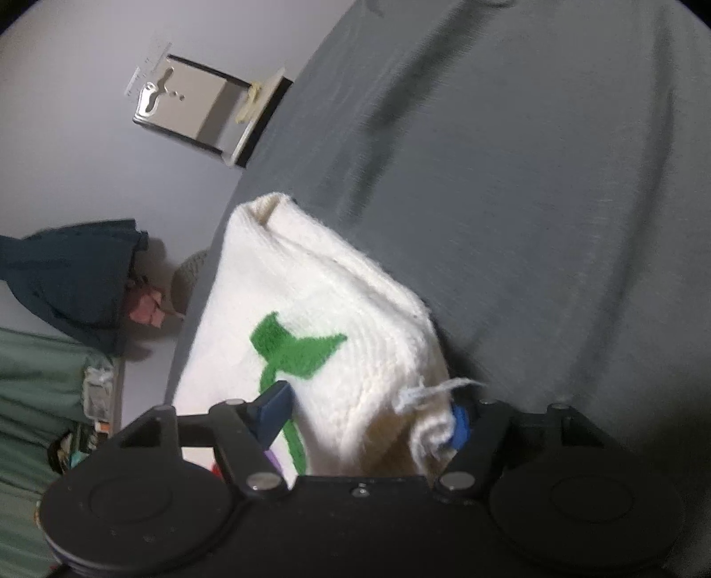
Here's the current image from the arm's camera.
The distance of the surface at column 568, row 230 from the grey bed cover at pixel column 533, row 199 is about 2.1 cm.
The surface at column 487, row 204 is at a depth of 13.2 cm.
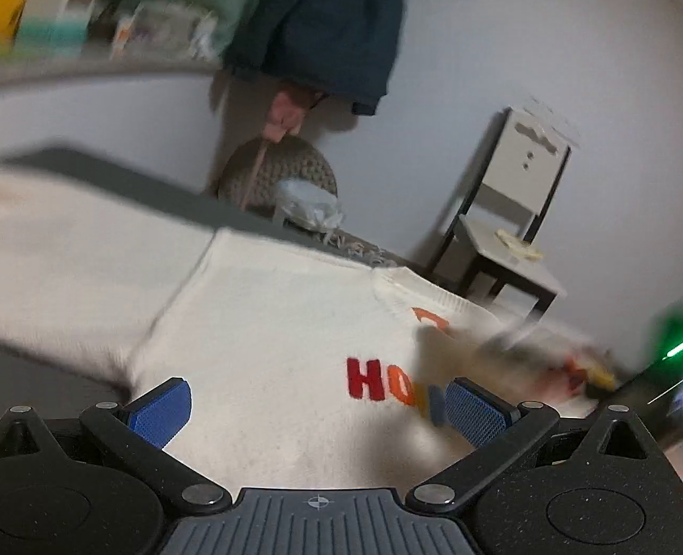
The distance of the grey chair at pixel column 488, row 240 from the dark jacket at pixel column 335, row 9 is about 93.0 cm.
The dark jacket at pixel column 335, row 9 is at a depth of 101.0 cm.
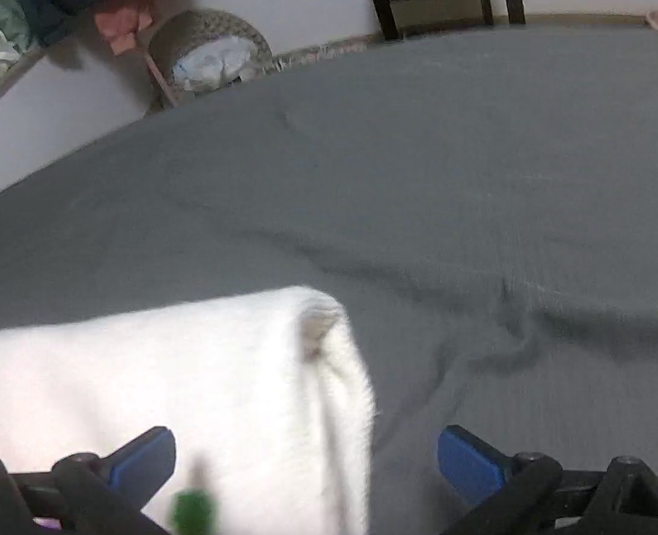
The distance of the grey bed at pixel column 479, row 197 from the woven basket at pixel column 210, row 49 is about 132.7 cm.
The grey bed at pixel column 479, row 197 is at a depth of 27.5 cm.
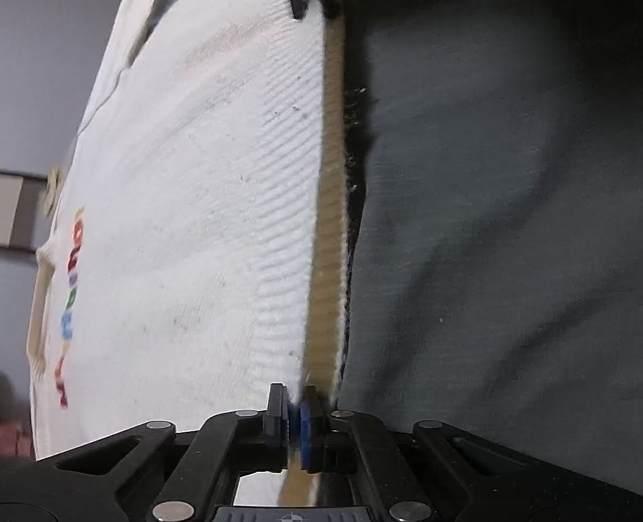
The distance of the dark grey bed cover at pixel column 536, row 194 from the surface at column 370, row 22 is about 11.6 cm.
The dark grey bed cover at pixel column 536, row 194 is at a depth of 11.1 cm.
